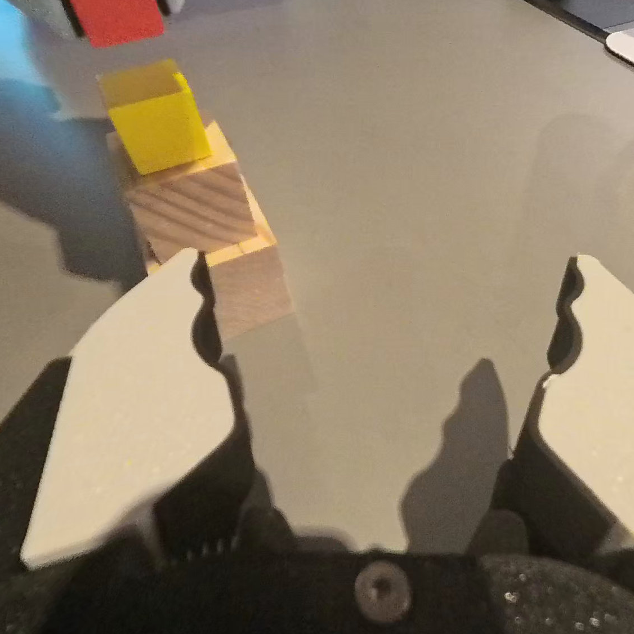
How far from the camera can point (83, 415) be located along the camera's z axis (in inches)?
3.21

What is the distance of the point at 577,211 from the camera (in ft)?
0.808

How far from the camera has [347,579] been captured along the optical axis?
5.3cm

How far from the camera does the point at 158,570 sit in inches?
2.76

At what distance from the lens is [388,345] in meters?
0.214

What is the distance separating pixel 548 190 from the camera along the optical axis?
0.259 meters

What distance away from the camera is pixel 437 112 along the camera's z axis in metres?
0.320

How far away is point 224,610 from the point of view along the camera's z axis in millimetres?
52

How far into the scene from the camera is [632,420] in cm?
6.8
